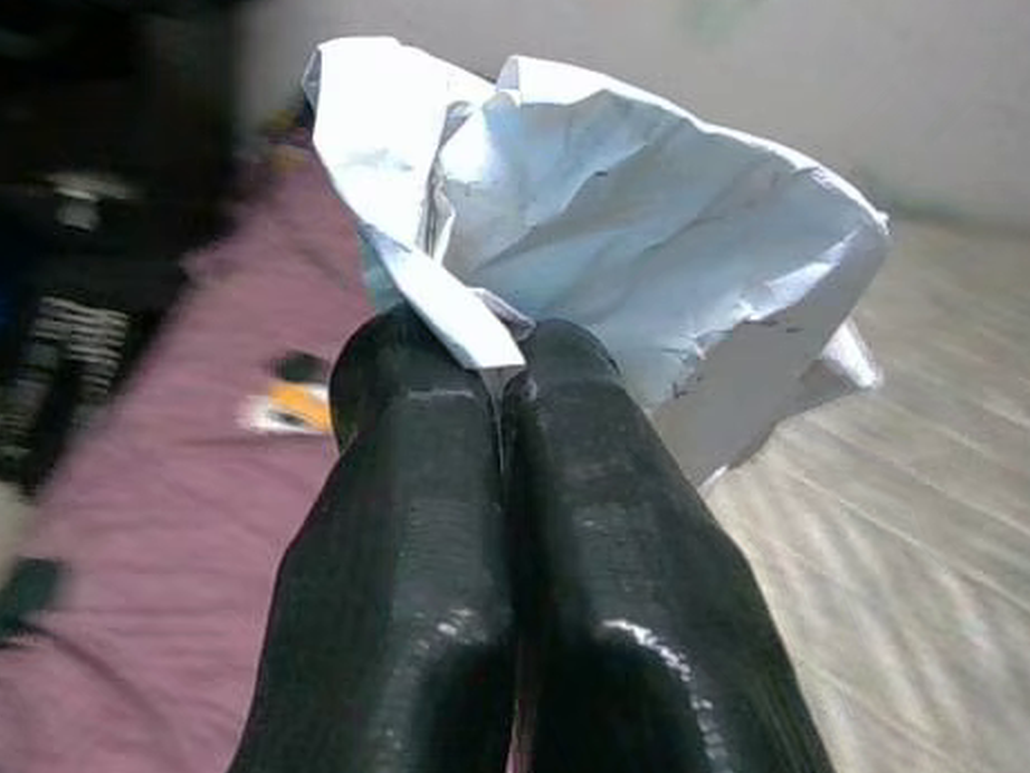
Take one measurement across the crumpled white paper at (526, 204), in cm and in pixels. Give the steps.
True size ≈ 9.1 cm
Endpoints: (303, 91), (877, 383)
Size in pixels = √((877 - 303)² + (383 - 91)²) = 644 px
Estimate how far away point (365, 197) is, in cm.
10.4
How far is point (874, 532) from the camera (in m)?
0.715
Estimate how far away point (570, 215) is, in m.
0.111
